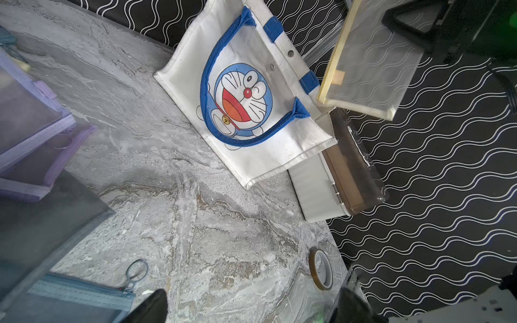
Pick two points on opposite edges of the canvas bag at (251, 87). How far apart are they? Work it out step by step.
Real size ≈ 29.4 cm
Edge pixels: (198, 130), (297, 51)
Size in the image = sqrt((297 - 198)^2 + (130 - 51)^2) = 127 px
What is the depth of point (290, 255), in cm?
43.2
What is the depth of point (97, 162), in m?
0.239
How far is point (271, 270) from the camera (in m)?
0.380
